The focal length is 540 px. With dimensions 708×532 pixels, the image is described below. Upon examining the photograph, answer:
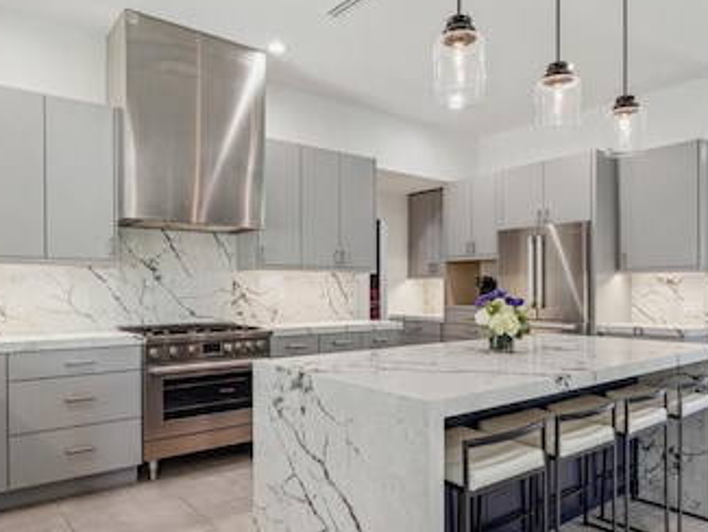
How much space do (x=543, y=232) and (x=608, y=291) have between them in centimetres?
72

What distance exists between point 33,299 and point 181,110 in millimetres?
1506

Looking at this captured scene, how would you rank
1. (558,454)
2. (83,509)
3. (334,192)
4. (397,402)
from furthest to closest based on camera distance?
(334,192), (83,509), (558,454), (397,402)

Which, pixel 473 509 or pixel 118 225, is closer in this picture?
pixel 473 509

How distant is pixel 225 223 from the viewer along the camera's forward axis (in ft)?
12.1

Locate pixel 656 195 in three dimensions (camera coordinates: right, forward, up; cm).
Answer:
(238, 434, 54)

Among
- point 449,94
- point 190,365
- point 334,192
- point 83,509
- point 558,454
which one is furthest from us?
point 334,192

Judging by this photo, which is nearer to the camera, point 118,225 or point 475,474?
point 475,474

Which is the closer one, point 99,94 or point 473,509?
point 473,509

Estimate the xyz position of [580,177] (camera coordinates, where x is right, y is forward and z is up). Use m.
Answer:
(1.85, 4.52, 0.70)

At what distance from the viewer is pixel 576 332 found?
4.33 m

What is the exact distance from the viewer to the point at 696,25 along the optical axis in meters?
3.51

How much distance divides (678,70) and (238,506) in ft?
14.3

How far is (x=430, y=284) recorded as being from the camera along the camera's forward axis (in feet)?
20.5

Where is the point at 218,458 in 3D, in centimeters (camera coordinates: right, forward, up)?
(-94, 370, -135)

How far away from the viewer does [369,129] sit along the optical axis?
5100 mm

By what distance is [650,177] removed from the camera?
14.4ft

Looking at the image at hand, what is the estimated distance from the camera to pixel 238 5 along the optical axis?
3319mm

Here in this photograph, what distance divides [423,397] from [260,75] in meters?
3.03

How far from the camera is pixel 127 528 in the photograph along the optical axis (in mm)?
2593

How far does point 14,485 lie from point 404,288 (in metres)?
4.20

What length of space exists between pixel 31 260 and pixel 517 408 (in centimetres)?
273

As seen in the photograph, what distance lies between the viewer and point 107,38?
367 cm
